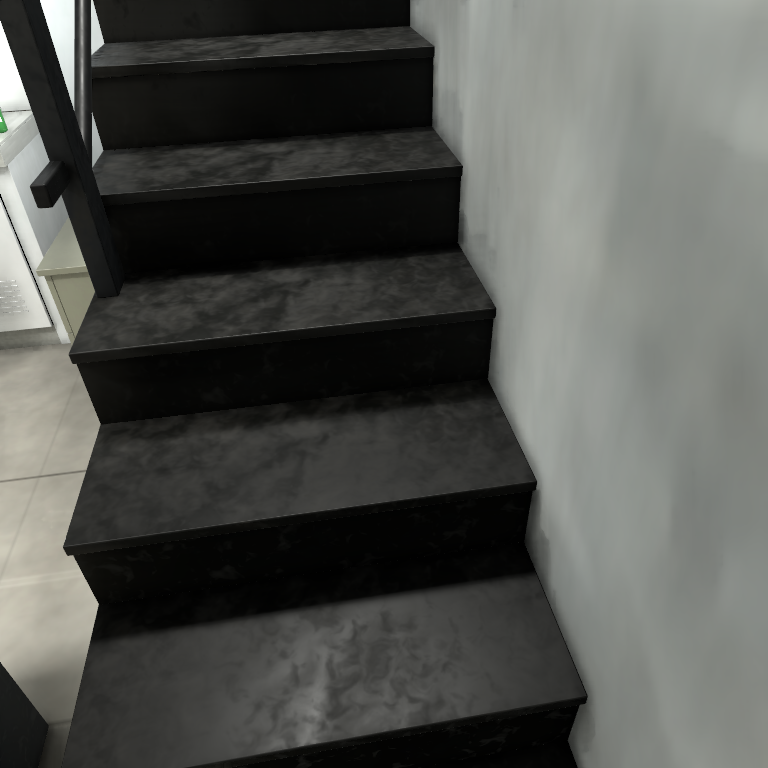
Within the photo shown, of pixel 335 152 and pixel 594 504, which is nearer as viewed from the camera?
pixel 594 504

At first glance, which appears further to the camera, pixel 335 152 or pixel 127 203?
pixel 335 152

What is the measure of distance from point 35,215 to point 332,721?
2.175m

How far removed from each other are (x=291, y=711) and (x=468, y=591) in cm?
33.0

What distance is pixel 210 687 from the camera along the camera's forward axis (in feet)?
3.011

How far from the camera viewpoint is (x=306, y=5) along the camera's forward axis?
4.856 feet

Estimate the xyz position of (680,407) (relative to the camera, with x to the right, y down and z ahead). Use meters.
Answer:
(0.275, 0.022, 0.582)

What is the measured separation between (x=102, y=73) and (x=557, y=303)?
1037mm

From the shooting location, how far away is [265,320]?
1.096 meters

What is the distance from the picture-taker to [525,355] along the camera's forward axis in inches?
38.92

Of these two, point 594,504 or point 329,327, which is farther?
point 329,327

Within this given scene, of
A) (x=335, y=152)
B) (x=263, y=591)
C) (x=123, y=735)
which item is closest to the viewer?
(x=123, y=735)

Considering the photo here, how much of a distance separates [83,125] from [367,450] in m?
0.796

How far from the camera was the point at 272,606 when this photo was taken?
3.349 ft

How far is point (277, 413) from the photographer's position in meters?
1.151

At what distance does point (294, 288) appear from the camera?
3.885ft

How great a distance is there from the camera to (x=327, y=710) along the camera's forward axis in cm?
88.7

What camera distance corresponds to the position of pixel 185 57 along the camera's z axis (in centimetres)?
129.8

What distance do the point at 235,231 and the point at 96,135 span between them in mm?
1690

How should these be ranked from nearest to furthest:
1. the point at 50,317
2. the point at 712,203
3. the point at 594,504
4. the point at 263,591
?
the point at 712,203 → the point at 594,504 → the point at 263,591 → the point at 50,317

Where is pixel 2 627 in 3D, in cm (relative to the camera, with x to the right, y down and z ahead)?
(-94.5, 60.3, 155.4)

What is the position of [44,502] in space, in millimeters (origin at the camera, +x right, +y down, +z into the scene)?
(-1018, 355, 1881)

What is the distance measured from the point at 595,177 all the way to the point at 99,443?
90.1 centimetres
